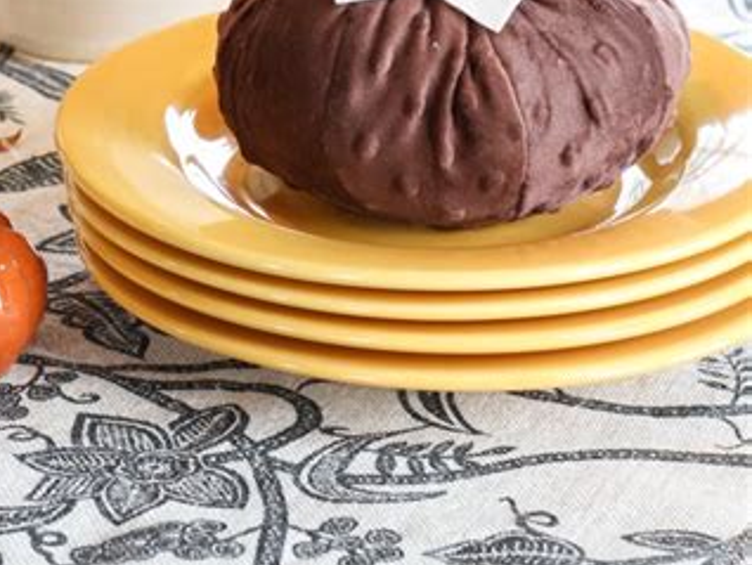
[INFO] the brown fabric pumpkin near column 452, row 88 distance to camera: 1.28 m.
